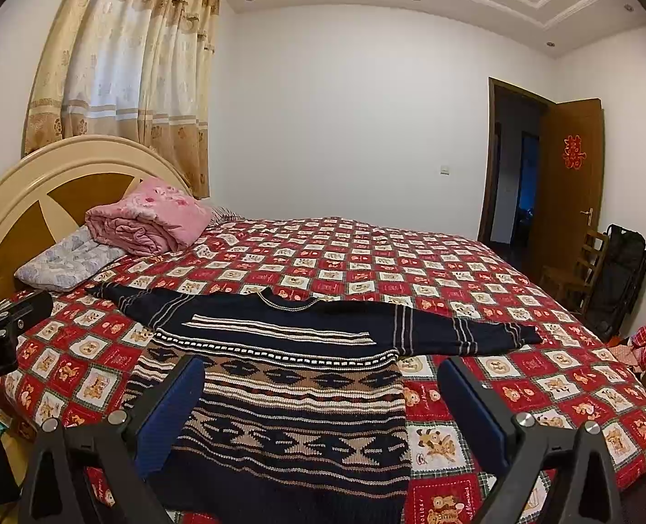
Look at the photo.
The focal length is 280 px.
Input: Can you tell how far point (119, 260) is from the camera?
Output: About 80.5 centimeters.
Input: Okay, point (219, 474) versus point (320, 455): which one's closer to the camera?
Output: Point (219, 474) is in front.
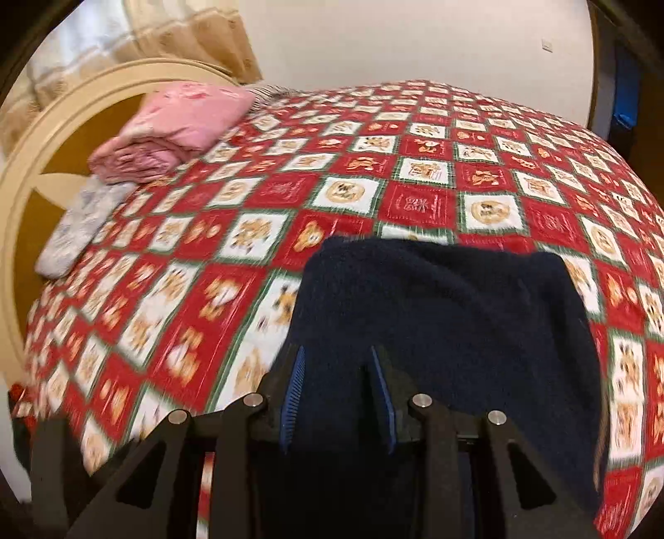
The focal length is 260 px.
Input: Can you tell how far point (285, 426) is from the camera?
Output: About 6.7 centimeters.
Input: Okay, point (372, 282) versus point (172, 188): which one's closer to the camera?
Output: Point (372, 282) is in front.
